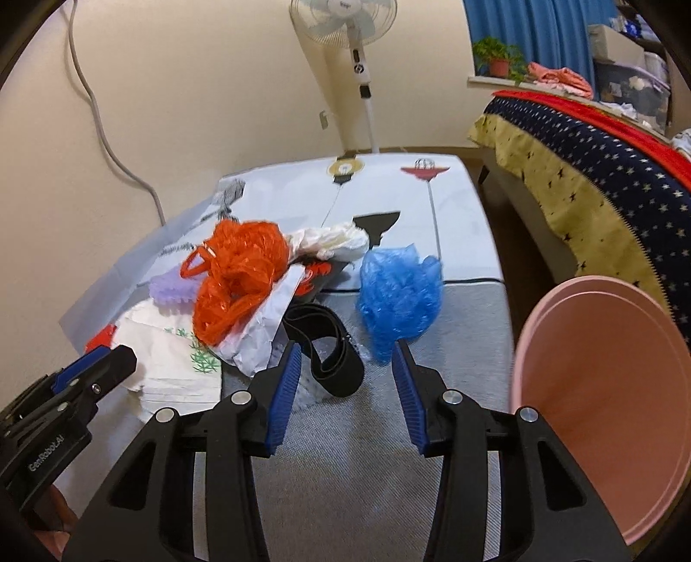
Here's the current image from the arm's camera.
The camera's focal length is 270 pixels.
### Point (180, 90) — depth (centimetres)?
about 34.1 cm

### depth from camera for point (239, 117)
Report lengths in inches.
about 21.3 in

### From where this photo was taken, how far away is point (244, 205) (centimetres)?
about 42.6 cm

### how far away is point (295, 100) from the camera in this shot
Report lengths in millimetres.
about 817 mm

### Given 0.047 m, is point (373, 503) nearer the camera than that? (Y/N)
N

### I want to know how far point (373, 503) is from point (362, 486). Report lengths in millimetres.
about 13 mm

